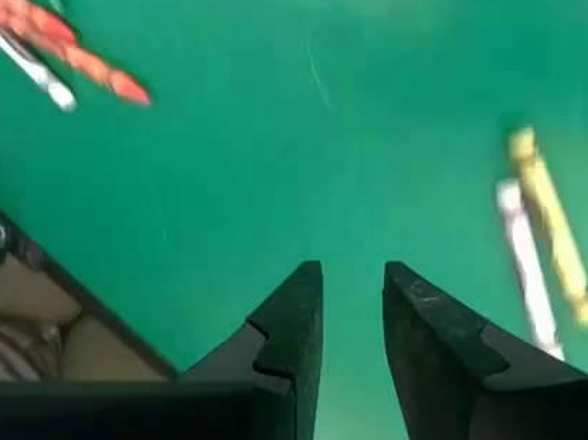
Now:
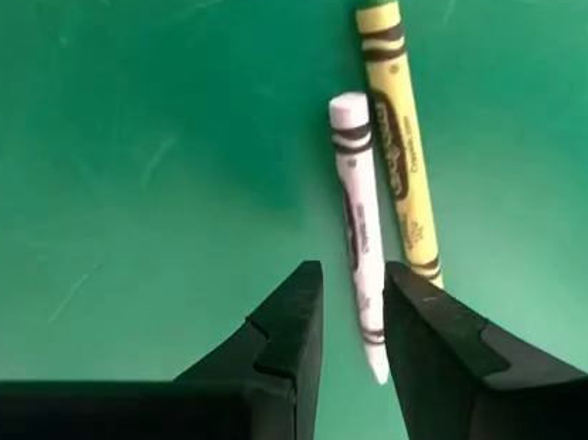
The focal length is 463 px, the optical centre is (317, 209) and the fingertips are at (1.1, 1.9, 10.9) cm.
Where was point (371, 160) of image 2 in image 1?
[528, 228]
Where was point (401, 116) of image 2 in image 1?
[545, 207]
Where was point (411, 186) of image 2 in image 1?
[556, 243]
